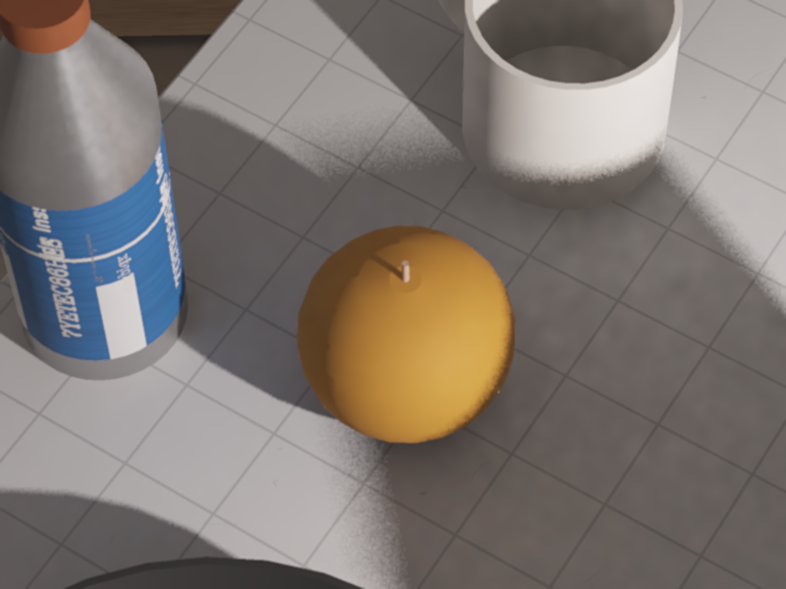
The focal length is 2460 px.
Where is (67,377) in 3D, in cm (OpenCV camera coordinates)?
(-12.5, 3.2, 94.8)

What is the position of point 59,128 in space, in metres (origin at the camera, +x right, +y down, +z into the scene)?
(-0.112, -0.056, 0.825)

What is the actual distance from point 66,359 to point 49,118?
0.142 metres

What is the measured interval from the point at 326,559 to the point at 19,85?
21.2cm

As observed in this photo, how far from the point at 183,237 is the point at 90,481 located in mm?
114

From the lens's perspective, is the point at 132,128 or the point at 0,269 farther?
the point at 0,269

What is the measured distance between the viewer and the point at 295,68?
3.375 feet

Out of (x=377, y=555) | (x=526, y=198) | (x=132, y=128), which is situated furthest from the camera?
(x=526, y=198)

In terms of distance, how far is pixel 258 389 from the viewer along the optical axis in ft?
3.099

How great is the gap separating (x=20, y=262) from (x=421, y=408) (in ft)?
0.508

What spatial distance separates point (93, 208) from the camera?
2.798ft

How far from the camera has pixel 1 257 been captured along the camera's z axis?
2.001 m

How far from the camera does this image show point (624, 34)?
100.8 centimetres

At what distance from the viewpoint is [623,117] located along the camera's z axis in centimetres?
94.4

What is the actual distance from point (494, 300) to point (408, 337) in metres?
0.039

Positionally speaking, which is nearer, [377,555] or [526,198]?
[377,555]

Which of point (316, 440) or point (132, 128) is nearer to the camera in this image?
point (132, 128)

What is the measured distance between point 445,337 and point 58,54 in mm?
172

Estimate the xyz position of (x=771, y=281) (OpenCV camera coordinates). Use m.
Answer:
(0.149, -0.005, 0.969)

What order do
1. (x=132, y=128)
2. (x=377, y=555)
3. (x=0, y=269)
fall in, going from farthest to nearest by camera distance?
(x=0, y=269) → (x=377, y=555) → (x=132, y=128)

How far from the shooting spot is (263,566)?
2.800 ft

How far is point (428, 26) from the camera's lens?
104.0 cm

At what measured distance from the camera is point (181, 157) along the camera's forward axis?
100.4 centimetres
